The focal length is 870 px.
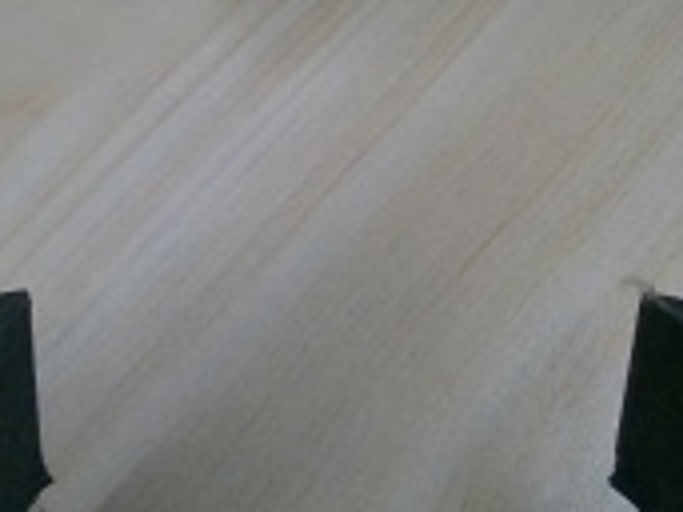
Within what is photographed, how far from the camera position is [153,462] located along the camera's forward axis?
0.375 ft

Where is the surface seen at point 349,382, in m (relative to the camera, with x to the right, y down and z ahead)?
(0.001, 0.018, 0.124)

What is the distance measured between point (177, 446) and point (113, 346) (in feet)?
0.059

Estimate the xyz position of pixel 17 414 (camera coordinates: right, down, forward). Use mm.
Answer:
(-33, 16, 84)

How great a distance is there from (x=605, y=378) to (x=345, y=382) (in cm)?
3.8

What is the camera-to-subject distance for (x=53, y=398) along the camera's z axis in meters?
0.118

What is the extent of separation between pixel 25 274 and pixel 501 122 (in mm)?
83

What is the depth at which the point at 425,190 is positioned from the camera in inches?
5.66

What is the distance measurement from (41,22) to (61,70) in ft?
0.043

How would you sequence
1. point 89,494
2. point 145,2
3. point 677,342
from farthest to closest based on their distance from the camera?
point 145,2
point 89,494
point 677,342

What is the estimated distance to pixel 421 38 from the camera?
6.40 inches

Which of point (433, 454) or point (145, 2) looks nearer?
point (433, 454)

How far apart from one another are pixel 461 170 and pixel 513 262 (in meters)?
0.019

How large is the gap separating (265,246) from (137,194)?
0.023 m

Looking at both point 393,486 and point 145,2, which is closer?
point 393,486

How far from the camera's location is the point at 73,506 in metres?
0.110

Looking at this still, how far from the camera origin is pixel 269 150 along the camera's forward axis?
0.145 meters

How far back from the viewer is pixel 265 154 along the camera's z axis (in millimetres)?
144

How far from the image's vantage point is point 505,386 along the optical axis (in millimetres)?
126

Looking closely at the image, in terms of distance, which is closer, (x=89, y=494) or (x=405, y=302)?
(x=89, y=494)

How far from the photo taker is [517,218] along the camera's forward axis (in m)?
0.143

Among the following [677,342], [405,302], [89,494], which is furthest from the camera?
[405,302]

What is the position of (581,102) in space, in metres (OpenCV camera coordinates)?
(0.041, -0.027, 0.157)
